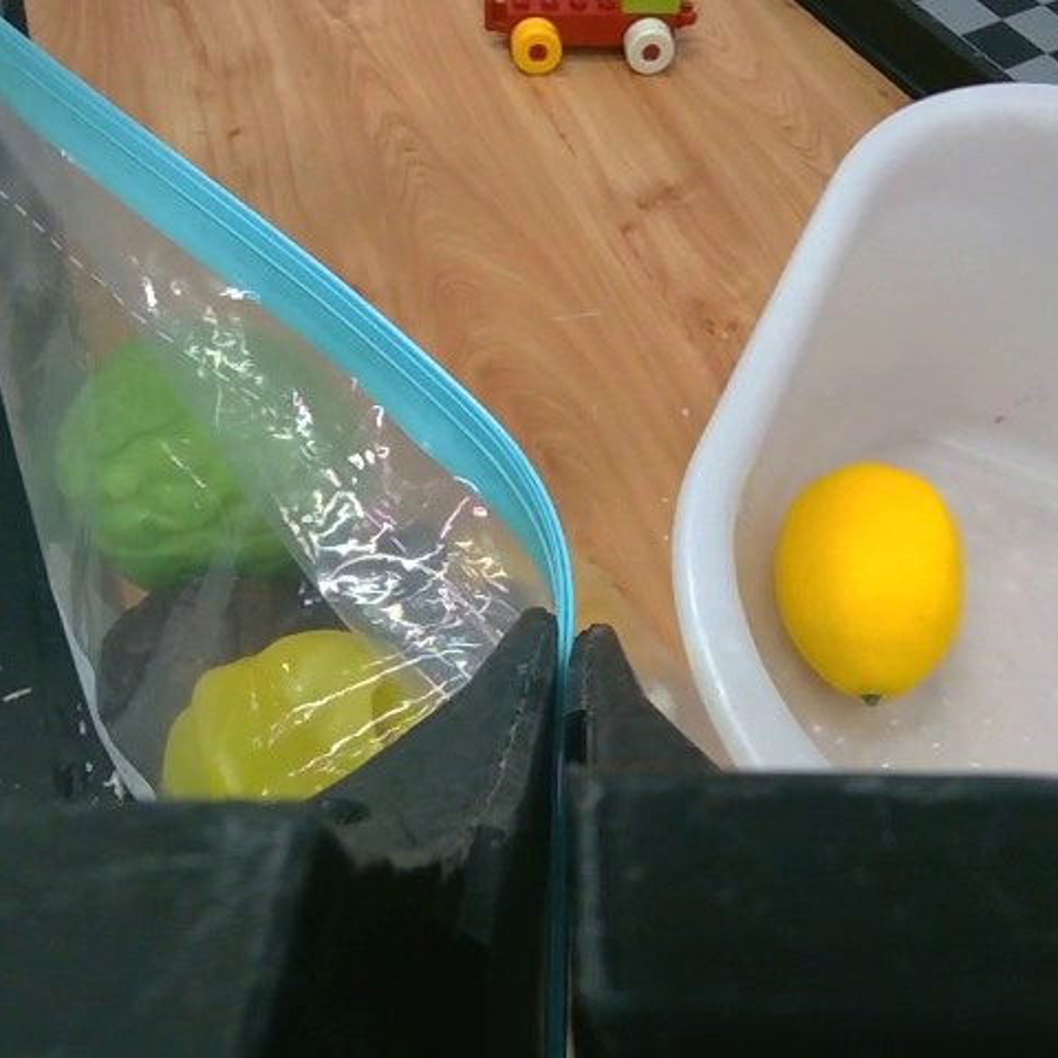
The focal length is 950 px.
> Looking at the picture, what's the actual width of the yellow fruit near (871, 567)? Tell me briefly.
6.2 centimeters
